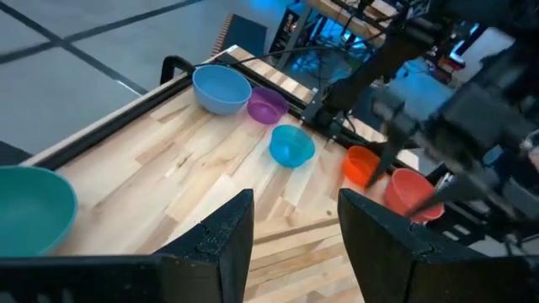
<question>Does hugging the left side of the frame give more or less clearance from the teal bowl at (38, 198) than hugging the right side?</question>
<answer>Less</answer>
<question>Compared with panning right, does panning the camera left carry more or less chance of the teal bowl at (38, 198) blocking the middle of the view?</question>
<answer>More</answer>
